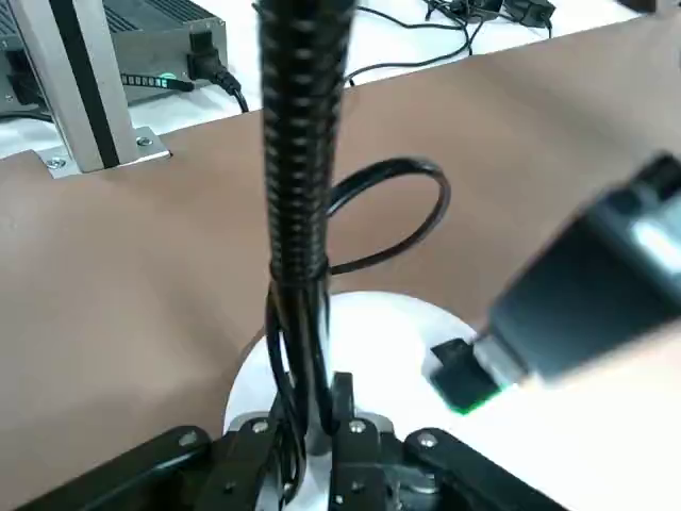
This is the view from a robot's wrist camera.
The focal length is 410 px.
Say the depth of the spot at pixel 135,78. Answer: Approx. 30.3 centimeters
Say the depth of the black gooseneck stem at 298,160. Answer: Approx. 5.7 centimeters
For my depth test, please say which of the spot at pixel 544,335 and the spot at pixel 18,150 is the farther object. Answer: The spot at pixel 18,150
Guess how far the spot at pixel 500,73 is from the lens. Answer: Approx. 51.8 centimeters
Find which of the spot at pixel 529,160 and the spot at pixel 268,35 lies farther from the camera. Answer: The spot at pixel 529,160
Not the pixel distance, the real one: how far is the black gooseneck stem at 298,160 from the spot at pixel 18,150? Answer: Approx. 33.8 centimeters
